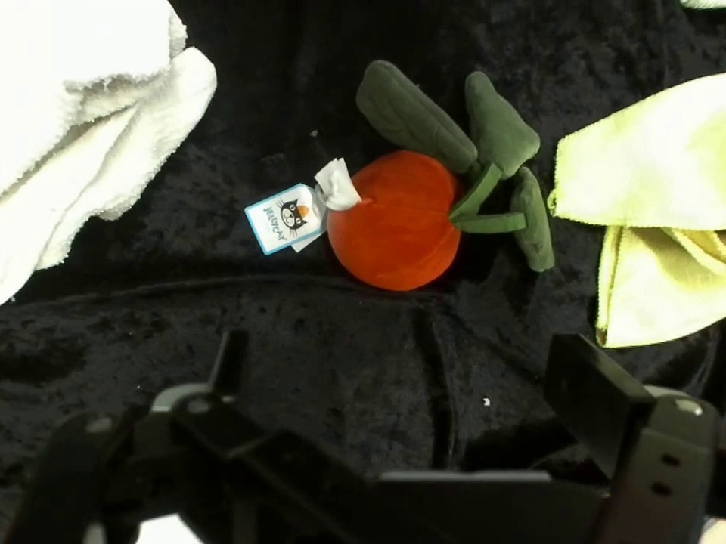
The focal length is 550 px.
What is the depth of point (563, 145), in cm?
36.4
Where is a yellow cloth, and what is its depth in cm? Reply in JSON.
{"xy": [668, 168], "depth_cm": 33.3}
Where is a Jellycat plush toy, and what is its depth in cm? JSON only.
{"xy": [426, 186], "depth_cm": 29.0}
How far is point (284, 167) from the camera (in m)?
0.350
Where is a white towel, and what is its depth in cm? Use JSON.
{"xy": [42, 103], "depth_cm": 27.0}
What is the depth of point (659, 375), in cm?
38.0
